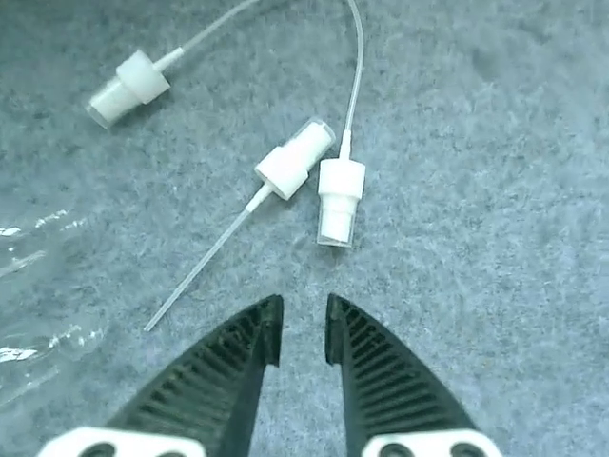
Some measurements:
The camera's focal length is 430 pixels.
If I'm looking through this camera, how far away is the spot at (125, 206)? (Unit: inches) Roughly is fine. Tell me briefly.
The spot at (125, 206) is at a depth of 9in.
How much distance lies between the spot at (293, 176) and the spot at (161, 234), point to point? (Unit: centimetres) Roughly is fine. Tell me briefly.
The spot at (293, 176) and the spot at (161, 234) are 8cm apart.
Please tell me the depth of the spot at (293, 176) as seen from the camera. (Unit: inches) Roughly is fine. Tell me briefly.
The depth of the spot at (293, 176) is 8in.
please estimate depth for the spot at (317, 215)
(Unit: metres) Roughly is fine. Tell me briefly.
Relative to the camera, the spot at (317, 215) sits at a depth of 0.22m.
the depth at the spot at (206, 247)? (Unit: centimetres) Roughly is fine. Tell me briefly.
The estimated depth of the spot at (206, 247) from the camera is 22cm.
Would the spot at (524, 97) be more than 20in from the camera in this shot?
No.
